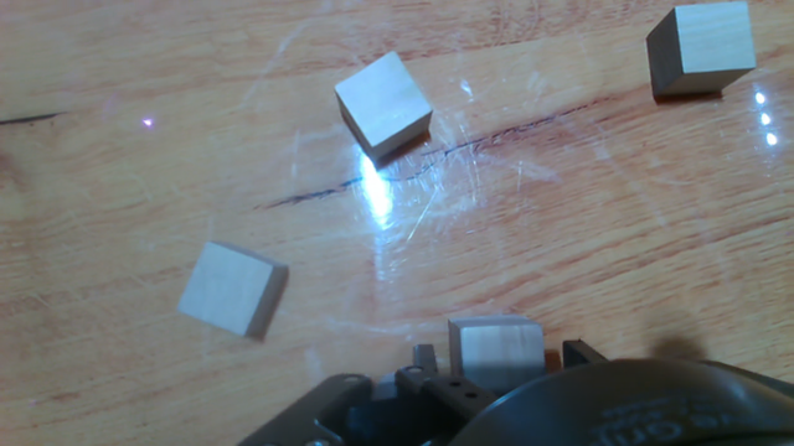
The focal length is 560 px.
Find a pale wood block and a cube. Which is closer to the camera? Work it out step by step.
Pale wood block: at (498, 352), depth ≈ 20.2 cm
Cube: at (238, 279), depth ≈ 22.4 cm
Depths: 20.2 < 22.4
Closer: pale wood block
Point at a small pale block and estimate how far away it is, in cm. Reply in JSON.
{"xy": [701, 51], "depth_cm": 23.1}
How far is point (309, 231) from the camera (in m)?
0.255
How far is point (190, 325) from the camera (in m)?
0.252
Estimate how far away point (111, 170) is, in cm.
25.8
